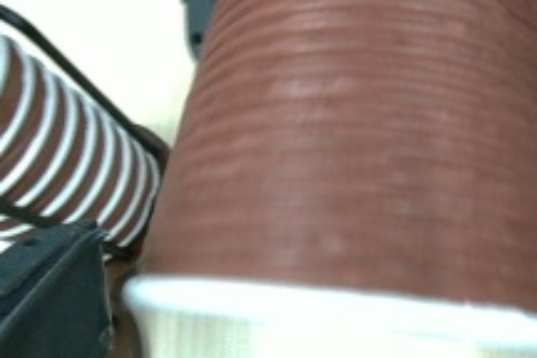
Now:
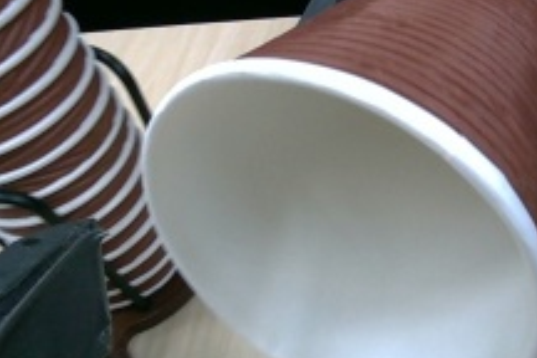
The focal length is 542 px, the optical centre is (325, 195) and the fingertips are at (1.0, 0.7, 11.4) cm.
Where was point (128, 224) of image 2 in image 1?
[77, 185]
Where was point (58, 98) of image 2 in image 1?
out of view
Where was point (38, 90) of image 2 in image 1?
out of view
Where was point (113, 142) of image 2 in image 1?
[31, 104]
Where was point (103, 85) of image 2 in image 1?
out of view
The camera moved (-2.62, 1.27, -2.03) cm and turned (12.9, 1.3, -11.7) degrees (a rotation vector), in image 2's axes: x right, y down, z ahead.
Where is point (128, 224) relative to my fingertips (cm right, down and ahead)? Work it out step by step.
Same point in image 1: (77, 185)
Lens distortion: small
Without the rotation = (77, 185) rotated by (-12.9, -1.3, 11.7) degrees = (54, 255)
Parallax in x = 54 - 128 = -74 px
Pixels from centre = 54 - 325 = -271 px
Depth = (focal length · move right - pixels from centre · move ahead) / parallax = (542 · (-2.62) - (-271) · (-2.03)) / (-74) = (-1420.04 - 550.13) / (-74) = -1970.17 / (-74) = 26.6 cm
Right of the camera = (x - centre x) · depth / focal length = (128 - 325) · 26.6 / 542 = -9.7 cm
Down from the camera = (y - centre y) · depth / focal length = (224 - 195) · 26.6 / 542 = 1.4 cm
From the fingertips = (right, down, depth) - fingertips = (-9.7, 1.4, 26.6) - (1.0, 0.7, 11.4) = (-10.7, 0.7, 15.2) cm
Between the fingers? no
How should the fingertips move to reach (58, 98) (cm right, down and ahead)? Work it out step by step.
Same point in image 1: out of view, so can't triangulate
Depth ≈ 22.0 cm
Right of the camera = (x - centre x) · depth / focal length = (58 - 325) · 22.0 / 542 = -10.8 cm
Down from the camera = (y - centre y) · depth / focal length = (98 - 195) · 22.0 / 542 = -3.9 cm
From the fingertips = (right, down, depth) - fingertips = (-10.8, -3.9, 22.0) - (1.0, 0.7, 11.4) = (-11.8, -4.6, 10.6) cm
Between the fingers? no
